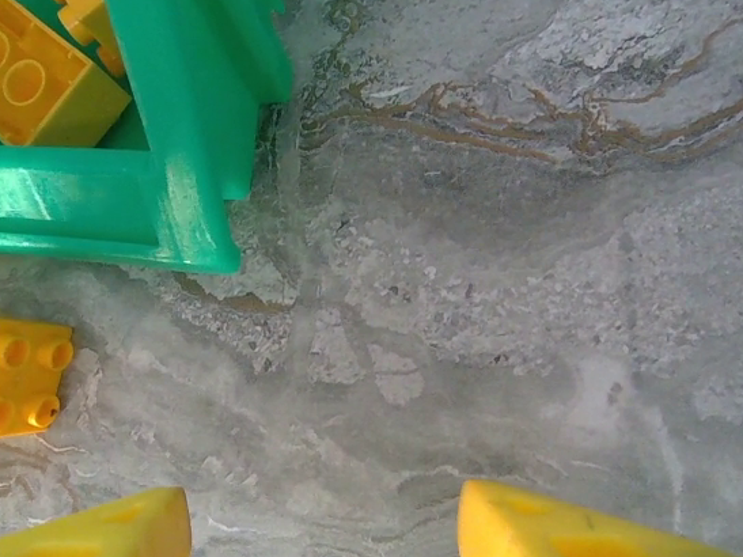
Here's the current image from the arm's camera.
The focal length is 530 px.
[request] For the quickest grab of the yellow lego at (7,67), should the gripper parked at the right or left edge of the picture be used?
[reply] Left
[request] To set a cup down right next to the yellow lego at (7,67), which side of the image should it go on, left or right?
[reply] Left
